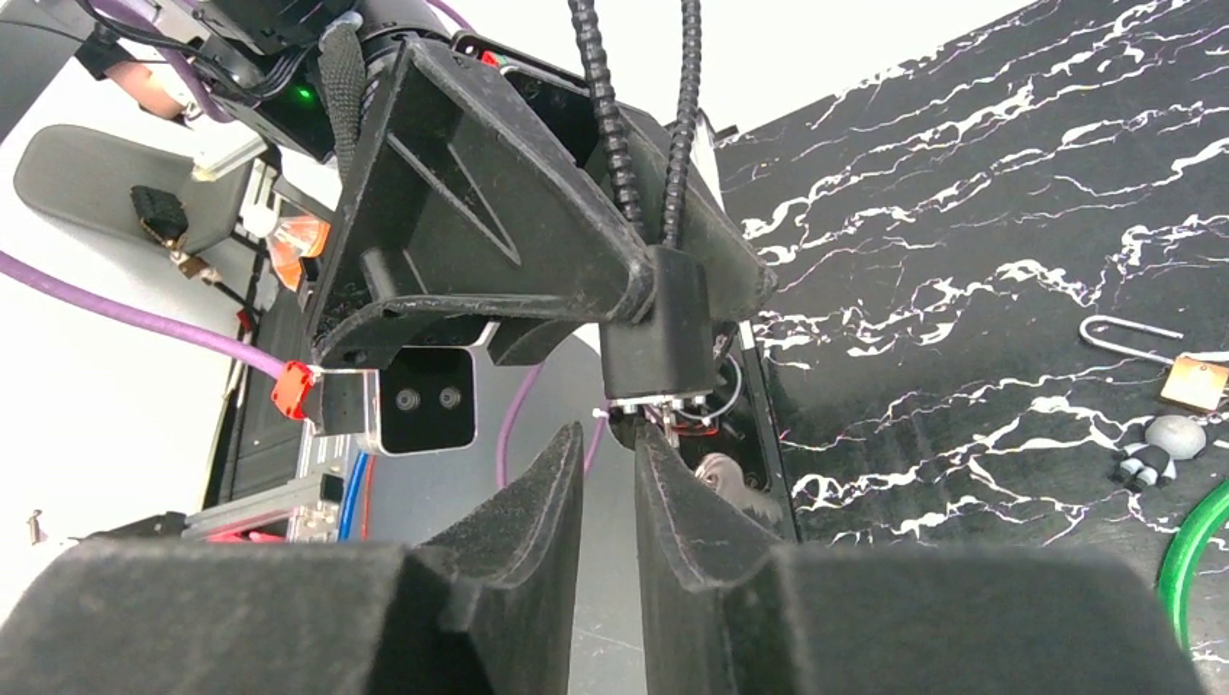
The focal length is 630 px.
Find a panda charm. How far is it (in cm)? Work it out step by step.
Pixel: (1176, 437)
Endpoints: (1126, 486), (1193, 420)
Size in the image = √((1193 − 1126)² + (486 − 420)²) = 94 px
Physical size ≈ 5.4 cm
Depth = focal length × physical size ÷ size in the image = 630 × 5.4 ÷ 94 = 36.2 cm
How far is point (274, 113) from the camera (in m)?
0.252
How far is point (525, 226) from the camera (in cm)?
13.8
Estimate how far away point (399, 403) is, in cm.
23.2
